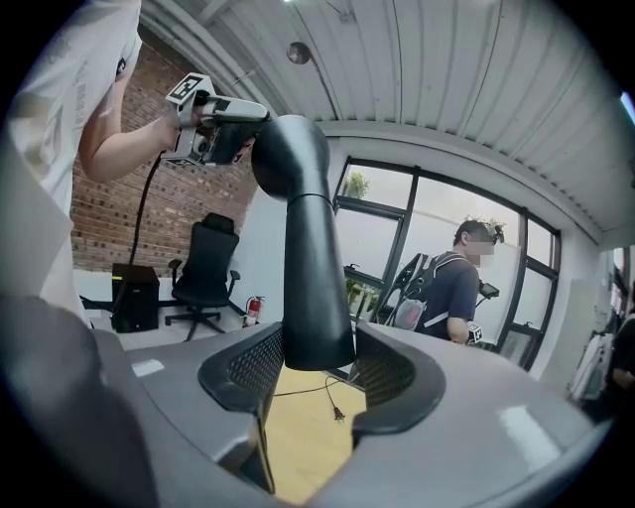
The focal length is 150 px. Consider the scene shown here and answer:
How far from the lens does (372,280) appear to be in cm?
160.8

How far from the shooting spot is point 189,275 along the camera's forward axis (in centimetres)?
126.5

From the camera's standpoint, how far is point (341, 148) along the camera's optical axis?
176.2cm

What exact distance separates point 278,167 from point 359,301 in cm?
176.2

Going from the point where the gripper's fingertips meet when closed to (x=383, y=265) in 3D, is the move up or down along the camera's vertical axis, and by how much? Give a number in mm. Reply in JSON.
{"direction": "down", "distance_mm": 119}

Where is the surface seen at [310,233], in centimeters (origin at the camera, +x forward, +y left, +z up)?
(11.0, 0.7, 1.2)

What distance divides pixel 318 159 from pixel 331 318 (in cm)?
15.3

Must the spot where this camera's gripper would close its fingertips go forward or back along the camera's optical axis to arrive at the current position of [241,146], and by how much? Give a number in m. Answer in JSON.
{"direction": "forward", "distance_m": 0.108}

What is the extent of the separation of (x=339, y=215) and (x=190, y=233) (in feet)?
6.00

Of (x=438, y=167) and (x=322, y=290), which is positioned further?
(x=438, y=167)

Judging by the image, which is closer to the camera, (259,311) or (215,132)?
(215,132)

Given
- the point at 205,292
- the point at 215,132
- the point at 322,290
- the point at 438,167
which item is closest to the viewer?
the point at 322,290

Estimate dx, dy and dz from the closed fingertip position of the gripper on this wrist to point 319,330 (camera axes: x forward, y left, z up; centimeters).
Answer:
(-1.5, -0.7, 0.0)

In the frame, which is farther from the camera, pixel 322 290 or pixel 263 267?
pixel 263 267

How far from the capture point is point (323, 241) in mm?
110

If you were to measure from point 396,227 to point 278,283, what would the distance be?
1.55 m

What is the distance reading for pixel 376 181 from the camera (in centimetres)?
179.1

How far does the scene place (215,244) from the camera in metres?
1.42

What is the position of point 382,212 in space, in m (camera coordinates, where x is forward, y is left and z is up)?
(1.662, -0.741, 0.443)

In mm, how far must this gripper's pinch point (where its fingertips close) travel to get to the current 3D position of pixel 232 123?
296

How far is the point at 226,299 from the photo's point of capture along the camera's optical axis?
1245 mm

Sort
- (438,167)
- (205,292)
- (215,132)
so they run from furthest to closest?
(438,167)
(205,292)
(215,132)

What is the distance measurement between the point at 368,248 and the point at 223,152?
1672 millimetres

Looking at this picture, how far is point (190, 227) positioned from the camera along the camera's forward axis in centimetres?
139.1

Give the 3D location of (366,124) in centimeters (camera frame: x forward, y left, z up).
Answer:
(146.1, -57.2, 153.7)

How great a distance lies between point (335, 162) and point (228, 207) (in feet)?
5.00

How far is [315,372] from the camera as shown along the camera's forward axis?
1.547ft
